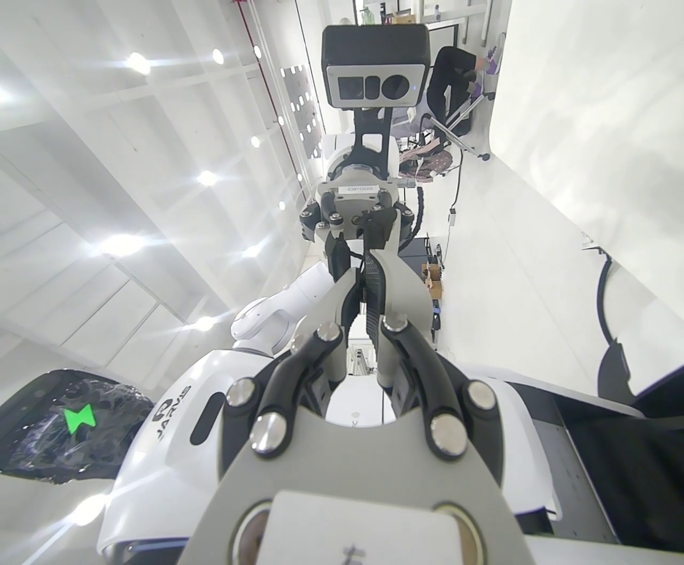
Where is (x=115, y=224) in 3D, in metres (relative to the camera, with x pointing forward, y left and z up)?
(3.258, 3.378, 0.533)

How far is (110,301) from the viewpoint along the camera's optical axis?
3246mm

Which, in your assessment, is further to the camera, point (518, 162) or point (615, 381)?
point (615, 381)

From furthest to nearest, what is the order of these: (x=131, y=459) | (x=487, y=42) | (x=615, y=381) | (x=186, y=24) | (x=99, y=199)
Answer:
1. (x=186, y=24)
2. (x=99, y=199)
3. (x=487, y=42)
4. (x=615, y=381)
5. (x=131, y=459)

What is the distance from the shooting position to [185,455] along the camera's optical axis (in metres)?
0.326

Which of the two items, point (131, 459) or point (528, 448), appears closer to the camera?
point (528, 448)

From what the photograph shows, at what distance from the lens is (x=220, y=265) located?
4535mm

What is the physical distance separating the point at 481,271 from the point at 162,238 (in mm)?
4548

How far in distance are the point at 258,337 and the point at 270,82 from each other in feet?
23.705

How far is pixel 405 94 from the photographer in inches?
6.27

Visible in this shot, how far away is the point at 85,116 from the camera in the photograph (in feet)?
9.343

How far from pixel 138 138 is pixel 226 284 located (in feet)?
8.432

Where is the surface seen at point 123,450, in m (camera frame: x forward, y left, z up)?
(0.428, 0.430, -0.336)

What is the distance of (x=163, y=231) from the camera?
3.638 meters

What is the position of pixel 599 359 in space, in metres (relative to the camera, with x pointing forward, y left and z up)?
(1.099, -1.094, -0.441)

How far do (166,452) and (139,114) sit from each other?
15.867ft

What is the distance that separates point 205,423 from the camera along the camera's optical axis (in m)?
0.354

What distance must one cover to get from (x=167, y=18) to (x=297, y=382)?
6.083 metres

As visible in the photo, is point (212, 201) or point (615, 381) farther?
point (212, 201)

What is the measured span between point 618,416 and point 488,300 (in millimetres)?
2085

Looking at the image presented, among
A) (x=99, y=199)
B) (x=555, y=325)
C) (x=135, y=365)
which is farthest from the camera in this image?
(x=135, y=365)

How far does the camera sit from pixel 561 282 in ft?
4.395

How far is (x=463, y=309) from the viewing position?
10.664 feet
